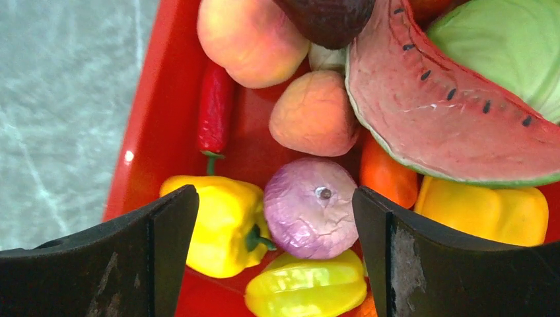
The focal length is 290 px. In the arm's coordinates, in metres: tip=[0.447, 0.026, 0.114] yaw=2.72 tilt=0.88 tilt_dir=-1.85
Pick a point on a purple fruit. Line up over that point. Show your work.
Purple fruit: pixel (310, 188)
Where the gripper would land: (289, 183)
Offset right in the picture: about 0.014 m
Offset up in the picture: about -0.004 m
Picture right, in the arm's axes = (cos(yaw), sin(yaw)) = (cos(2.72), sin(2.72)) = (-0.912, 0.409)
Picture up, in the arm's axes = (-sin(yaw), cos(yaw)) = (-0.409, -0.912)
Move = offset right * picture right + offset up * picture up = 0.014 * (-0.912, 0.409) + (-0.004) * (-0.409, -0.912) = (-0.011, 0.009) m
New position = tip + move = (0.447, 0.026) + (-0.011, 0.009) = (0.436, 0.035) m
Distance to move = sqrt((-0.011)^2 + 0.009^2) = 0.014 m
Lined up already (within 0.02 m)? 0.014 < 0.02, so yes
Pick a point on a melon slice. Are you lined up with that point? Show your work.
Melon slice: pixel (459, 130)
Where the gripper would land: (289, 183)
Offset right in the picture: about 0.093 m
Offset up in the picture: about 0.032 m
Picture right, in the arm's axes = (cos(yaw), sin(yaw)) = (cos(2.72), sin(2.72)) = (-0.912, 0.409)
Picture up, in the arm's axes = (-sin(yaw), cos(yaw)) = (-0.409, -0.912)
Move = offset right * picture right + offset up * picture up = 0.093 * (-0.912, 0.409) + 0.032 * (-0.409, -0.912) = (-0.098, 0.009) m
New position = tip + move = (0.447, 0.026) + (-0.098, 0.009) = (0.349, 0.035) m
Distance to move = sqrt((-0.098)^2 + 0.009^2) = 0.098 m
Lined up (within 0.02 m)? 0.098 >= 0.02, so no
